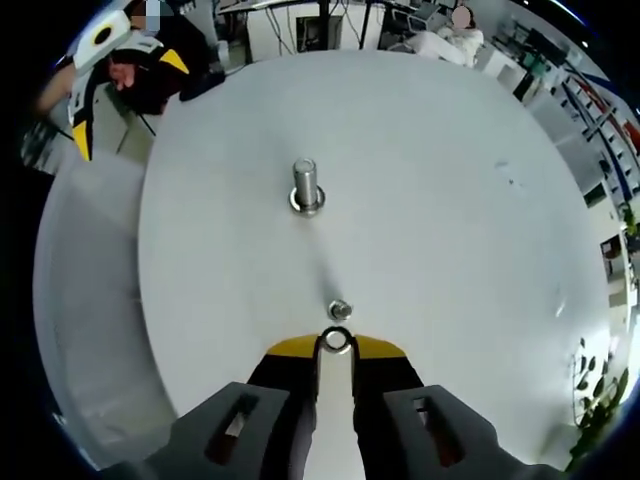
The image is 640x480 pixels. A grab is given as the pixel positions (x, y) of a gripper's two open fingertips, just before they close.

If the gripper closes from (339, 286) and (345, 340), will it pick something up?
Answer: Yes

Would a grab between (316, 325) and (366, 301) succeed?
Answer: No

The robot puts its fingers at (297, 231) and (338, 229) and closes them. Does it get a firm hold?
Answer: No

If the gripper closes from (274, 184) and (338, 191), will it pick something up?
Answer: Yes

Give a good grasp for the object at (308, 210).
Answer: [[284, 194], [327, 182]]

